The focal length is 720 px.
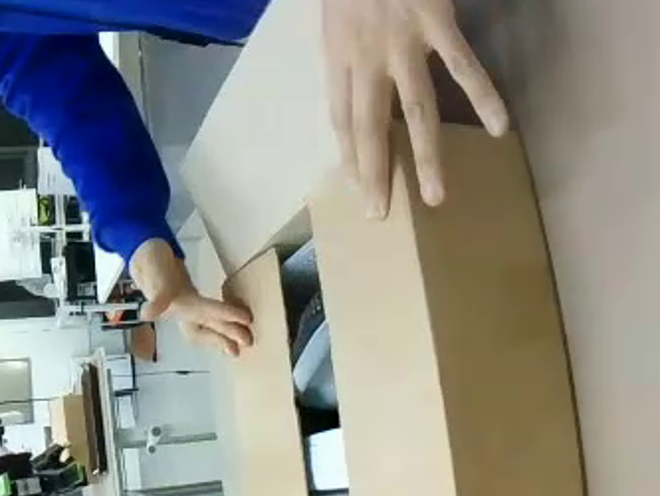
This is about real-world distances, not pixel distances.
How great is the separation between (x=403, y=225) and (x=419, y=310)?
5.0 cm

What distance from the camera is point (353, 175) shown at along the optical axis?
1.356ft

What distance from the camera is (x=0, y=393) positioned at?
16.028 ft

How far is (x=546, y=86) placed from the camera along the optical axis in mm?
448

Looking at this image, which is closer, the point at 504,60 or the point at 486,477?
the point at 486,477

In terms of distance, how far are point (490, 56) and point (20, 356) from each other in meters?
5.216

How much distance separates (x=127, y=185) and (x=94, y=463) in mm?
1841

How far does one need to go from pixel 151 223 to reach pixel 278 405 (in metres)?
0.235

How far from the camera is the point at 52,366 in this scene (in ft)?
16.753

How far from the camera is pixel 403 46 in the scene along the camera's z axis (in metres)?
0.380

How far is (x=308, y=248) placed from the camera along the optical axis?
0.617 meters

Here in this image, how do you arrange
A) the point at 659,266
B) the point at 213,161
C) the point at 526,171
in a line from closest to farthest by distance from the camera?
the point at 659,266
the point at 526,171
the point at 213,161

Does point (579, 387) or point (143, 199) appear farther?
point (143, 199)

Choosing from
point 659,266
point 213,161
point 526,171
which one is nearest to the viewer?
point 659,266

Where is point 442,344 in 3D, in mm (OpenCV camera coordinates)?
(62, 51, 388)

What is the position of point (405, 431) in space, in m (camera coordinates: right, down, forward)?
(0.044, 0.103, 0.399)

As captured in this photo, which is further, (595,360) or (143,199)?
(143,199)

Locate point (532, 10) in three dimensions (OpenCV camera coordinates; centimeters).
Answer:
(13.8, -15.9, 45.4)

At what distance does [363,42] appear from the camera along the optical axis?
38.8cm

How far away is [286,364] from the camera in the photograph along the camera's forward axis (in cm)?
60.1

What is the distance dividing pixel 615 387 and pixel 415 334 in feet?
0.415

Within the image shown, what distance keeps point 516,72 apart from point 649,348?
0.204 meters

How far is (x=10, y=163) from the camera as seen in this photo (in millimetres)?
5319
